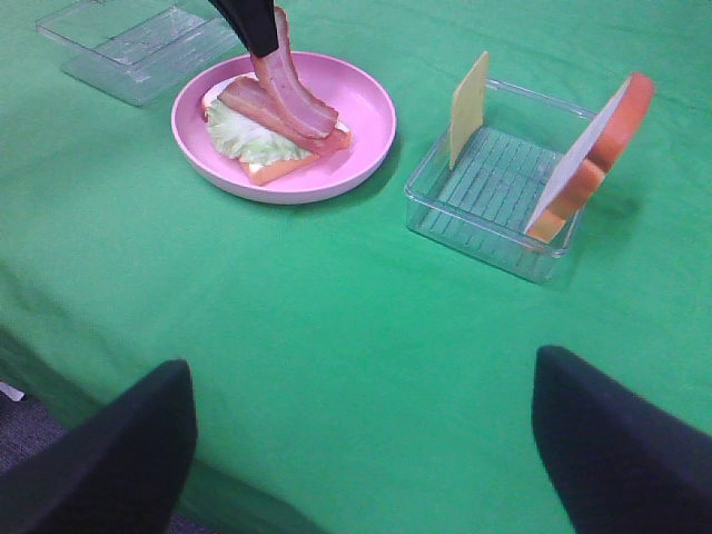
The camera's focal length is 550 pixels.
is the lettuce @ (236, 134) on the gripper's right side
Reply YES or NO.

NO

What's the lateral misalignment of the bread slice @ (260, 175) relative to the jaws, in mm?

Just about 74 millimeters left.

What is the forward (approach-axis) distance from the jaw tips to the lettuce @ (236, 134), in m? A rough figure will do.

Around 0.40 meters to go.

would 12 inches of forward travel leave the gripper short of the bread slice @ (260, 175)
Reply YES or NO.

YES

